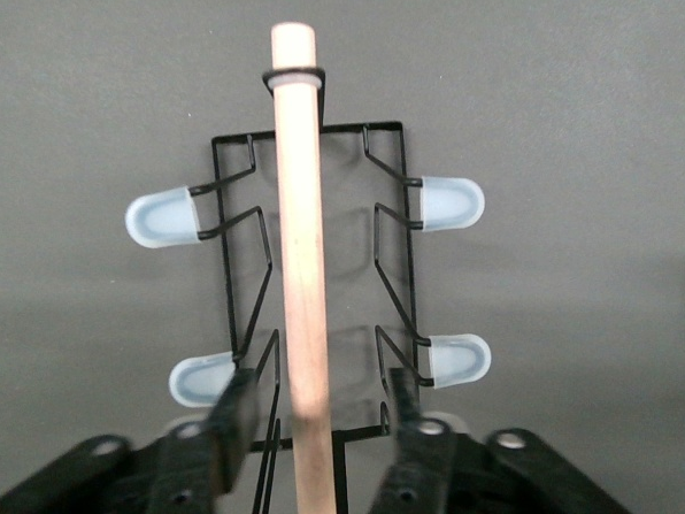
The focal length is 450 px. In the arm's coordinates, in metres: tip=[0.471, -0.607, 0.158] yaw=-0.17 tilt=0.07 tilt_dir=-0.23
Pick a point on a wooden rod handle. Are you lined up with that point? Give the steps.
Wooden rod handle: at (294, 45)
Going straight down, the gripper lands at: (322, 411)
Error right in the image ≈ -0.006 m
Error up in the image ≈ 0.127 m
Image right, in the arm's axes = (cos(yaw), sin(yaw)) = (cos(-0.17), sin(-0.17)) = (0.986, -0.169)
Image up, in the arm's axes = (-sin(yaw), cos(yaw)) = (0.169, 0.986)
Move = error right × image right + error up × image up = -0.006 × (0.986, -0.169) + 0.127 × (0.169, 0.986) = (0.016, 0.126) m
New position = tip + move = (0.471, -0.607) + (0.016, 0.126) = (0.487, -0.481) m
Distance to move = √(0.016² + 0.126²) = 0.127 m
Lined up (within 0.02 m)? 0.127 ≥ 0.02, so no
